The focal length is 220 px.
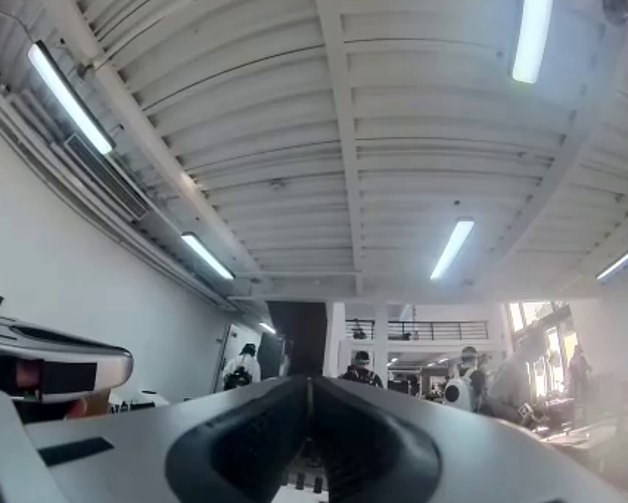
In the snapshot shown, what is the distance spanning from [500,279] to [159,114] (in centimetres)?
486.2

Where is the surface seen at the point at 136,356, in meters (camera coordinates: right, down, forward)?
(-2.752, 1.565, 2.680)

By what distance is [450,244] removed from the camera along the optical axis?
2056 millimetres

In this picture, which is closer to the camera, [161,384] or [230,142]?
[230,142]

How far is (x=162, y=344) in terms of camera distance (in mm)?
3195

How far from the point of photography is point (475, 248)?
97.94 inches

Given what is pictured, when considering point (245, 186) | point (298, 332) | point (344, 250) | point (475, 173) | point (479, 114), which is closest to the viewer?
point (479, 114)

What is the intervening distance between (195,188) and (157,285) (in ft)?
6.868

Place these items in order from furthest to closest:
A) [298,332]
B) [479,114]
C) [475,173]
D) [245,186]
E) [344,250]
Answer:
1. [298,332]
2. [344,250]
3. [245,186]
4. [475,173]
5. [479,114]

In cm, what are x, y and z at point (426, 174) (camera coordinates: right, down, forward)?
(98.1, -68.2, 178.9)

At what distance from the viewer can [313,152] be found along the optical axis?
178.3cm

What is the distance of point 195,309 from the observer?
13.149ft

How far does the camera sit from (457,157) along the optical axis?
158.5 centimetres

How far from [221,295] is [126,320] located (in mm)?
1932

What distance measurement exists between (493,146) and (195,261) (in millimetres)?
4259

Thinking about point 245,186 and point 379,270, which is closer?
point 245,186

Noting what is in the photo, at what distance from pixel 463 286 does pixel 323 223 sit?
2767 mm

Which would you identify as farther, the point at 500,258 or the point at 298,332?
the point at 298,332

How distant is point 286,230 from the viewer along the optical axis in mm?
2719

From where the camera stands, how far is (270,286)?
13.536ft

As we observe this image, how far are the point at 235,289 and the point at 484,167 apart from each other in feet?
14.520

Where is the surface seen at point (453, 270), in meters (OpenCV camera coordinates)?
(2.071, 0.263, 2.980)

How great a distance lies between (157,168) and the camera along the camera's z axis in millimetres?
1829
